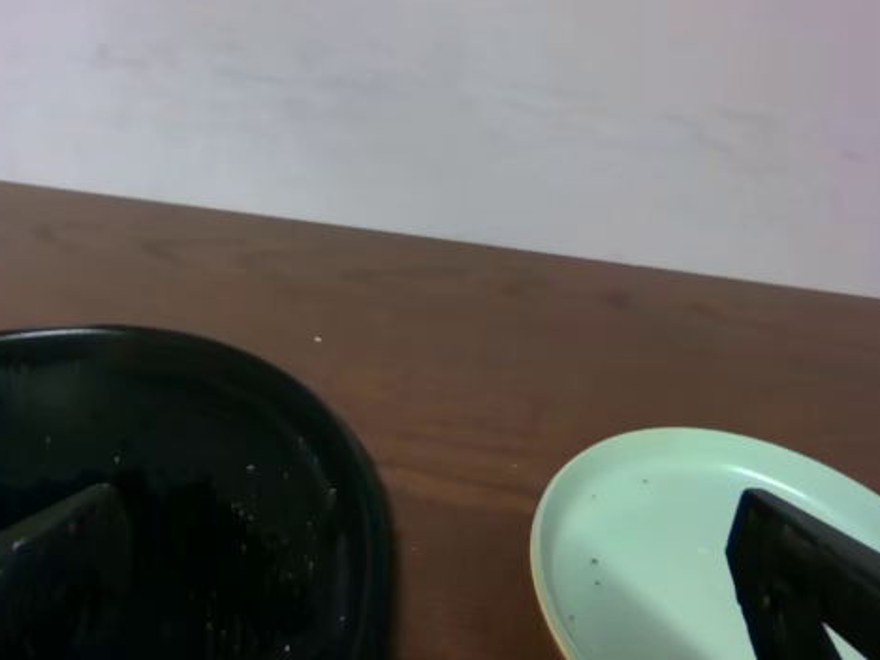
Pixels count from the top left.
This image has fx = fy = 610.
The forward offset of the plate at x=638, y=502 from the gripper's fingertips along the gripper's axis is 17.9 centimeters.
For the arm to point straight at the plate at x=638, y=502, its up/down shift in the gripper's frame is 14.9 centimeters down.
